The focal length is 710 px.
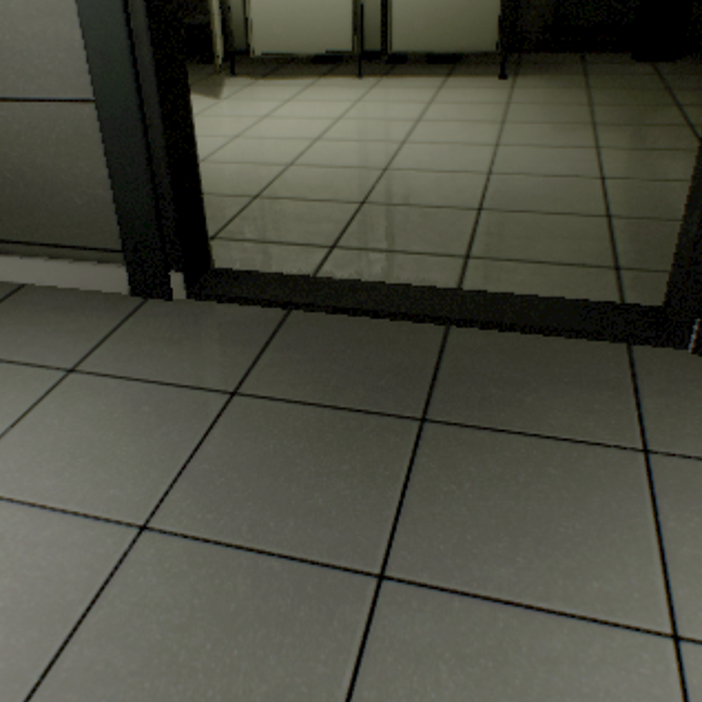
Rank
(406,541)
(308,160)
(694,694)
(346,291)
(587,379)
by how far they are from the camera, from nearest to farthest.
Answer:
(694,694) < (406,541) < (587,379) < (346,291) < (308,160)

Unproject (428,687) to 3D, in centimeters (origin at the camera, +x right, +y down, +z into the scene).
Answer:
(12, 54, 116)

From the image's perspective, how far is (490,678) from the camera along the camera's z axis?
1.17 metres

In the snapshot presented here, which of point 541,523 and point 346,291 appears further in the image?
point 346,291

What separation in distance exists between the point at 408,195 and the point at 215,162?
1151 millimetres

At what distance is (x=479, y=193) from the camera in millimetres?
3168

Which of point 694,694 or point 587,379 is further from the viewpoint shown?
point 587,379

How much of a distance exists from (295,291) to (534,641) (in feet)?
4.50

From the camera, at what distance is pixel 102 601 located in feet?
4.25

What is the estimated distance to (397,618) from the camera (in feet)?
4.16

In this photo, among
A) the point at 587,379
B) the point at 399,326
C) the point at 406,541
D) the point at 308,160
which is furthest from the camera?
the point at 308,160

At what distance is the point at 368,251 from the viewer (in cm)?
265

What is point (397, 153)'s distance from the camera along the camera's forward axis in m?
3.74

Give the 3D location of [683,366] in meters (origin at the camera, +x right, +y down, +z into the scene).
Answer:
(0.87, 0.04, 1.96)

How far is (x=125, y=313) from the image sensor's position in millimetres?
2261

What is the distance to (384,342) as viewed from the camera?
208 cm

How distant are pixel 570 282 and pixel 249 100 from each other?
337 centimetres

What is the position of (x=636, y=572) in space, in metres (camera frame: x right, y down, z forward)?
(0.52, 0.41, 1.36)

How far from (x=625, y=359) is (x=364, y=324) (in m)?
0.74

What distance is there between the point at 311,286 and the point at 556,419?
36.9 inches

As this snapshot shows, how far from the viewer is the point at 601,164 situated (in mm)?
3476

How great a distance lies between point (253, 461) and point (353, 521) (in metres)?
0.30

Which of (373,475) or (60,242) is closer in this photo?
(373,475)
